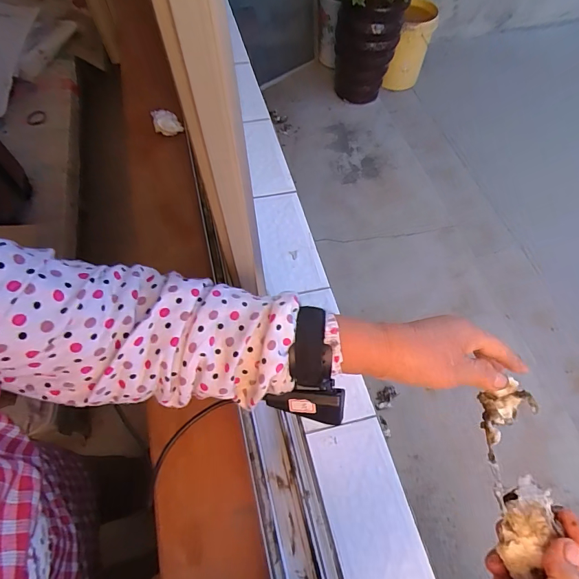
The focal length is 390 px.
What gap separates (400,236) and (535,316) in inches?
25.12

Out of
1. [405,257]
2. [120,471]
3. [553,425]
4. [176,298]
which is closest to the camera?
[176,298]

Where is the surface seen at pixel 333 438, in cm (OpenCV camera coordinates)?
(5.5, 18.8, 49.4)

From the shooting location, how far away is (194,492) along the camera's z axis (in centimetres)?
44.6

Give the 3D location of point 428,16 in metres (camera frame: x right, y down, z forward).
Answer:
(0.683, -1.341, 1.916)

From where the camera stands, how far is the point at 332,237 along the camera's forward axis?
1.70 metres

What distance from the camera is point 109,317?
285 mm

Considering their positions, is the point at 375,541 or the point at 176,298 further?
the point at 375,541

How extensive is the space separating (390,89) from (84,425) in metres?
2.31

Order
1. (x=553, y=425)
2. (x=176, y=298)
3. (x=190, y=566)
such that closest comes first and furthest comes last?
(x=176, y=298) < (x=190, y=566) < (x=553, y=425)

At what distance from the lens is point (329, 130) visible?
2007 millimetres

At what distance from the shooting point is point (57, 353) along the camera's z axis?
0.887 ft

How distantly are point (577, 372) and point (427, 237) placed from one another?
0.81 meters

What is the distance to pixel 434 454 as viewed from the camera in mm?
1254

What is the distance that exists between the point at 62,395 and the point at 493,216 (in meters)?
1.93

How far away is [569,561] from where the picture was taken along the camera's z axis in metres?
0.24

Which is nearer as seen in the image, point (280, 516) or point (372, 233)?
point (280, 516)

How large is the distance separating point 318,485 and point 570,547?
0.27 meters

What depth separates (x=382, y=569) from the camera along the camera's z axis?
43.3 centimetres

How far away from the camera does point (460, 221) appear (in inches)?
67.42

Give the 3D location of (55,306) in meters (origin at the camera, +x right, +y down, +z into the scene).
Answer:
(-0.155, 0.011, 0.259)

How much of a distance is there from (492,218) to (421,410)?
3.356 ft

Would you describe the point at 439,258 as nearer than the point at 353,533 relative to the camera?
No
